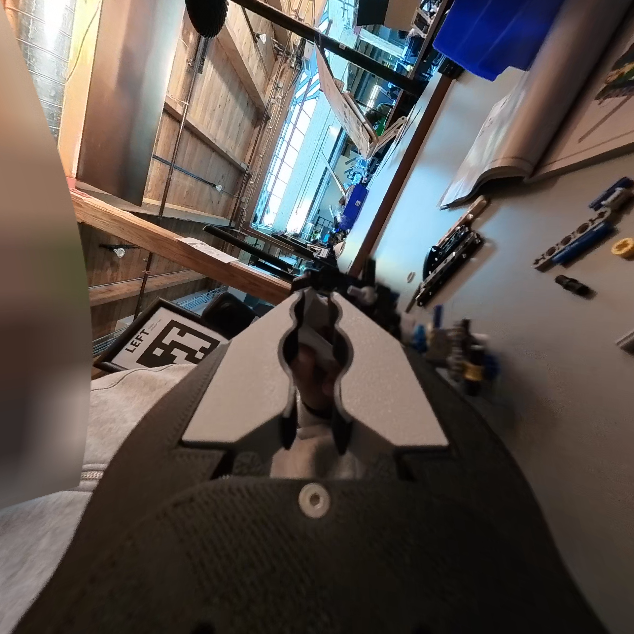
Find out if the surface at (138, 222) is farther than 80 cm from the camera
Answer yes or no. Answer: Yes.
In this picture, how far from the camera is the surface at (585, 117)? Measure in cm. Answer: 16.3
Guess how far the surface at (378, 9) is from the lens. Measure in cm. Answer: 206.2
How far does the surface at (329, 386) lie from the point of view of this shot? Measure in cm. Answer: 25.6
